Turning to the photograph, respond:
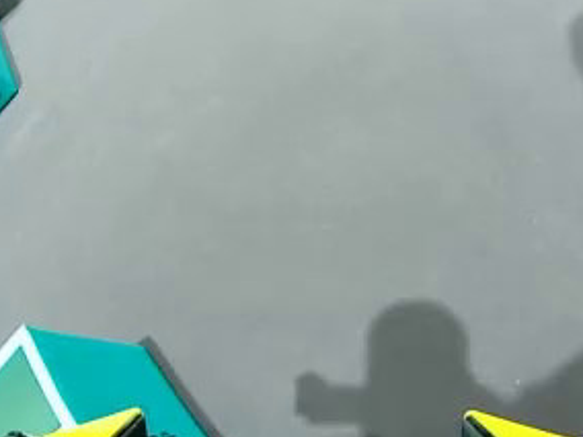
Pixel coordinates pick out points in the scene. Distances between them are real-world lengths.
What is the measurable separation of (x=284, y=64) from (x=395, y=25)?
11.7 cm

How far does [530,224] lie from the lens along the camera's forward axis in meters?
0.307

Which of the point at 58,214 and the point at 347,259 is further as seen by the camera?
the point at 58,214

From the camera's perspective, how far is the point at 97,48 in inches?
18.58

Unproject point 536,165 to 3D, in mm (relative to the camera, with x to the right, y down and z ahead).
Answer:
(204, -49, 322)

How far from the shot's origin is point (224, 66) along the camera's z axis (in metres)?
0.414

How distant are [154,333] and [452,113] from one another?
312 millimetres

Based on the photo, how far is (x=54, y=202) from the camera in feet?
1.326

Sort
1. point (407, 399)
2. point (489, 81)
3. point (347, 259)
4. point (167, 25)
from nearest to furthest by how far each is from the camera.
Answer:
point (407, 399), point (347, 259), point (489, 81), point (167, 25)

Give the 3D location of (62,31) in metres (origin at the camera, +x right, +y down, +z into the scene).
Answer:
(-0.320, -0.266, 0.506)

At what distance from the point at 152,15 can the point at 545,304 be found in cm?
51.2

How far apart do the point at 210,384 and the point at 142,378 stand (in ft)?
0.177

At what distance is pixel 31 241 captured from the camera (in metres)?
0.396

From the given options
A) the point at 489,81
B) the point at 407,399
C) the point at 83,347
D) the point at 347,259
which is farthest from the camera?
the point at 489,81

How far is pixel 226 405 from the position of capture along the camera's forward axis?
307mm

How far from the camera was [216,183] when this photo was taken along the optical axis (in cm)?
37.0

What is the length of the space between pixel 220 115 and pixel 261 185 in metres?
0.086

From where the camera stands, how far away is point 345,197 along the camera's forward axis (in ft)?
1.126

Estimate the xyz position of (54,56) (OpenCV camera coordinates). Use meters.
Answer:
(-0.316, -0.222, 0.490)

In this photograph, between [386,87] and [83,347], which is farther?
[386,87]

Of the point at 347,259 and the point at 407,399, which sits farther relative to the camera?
the point at 347,259

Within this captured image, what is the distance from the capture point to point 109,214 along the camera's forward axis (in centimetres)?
38.4

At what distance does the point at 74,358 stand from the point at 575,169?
40.5cm
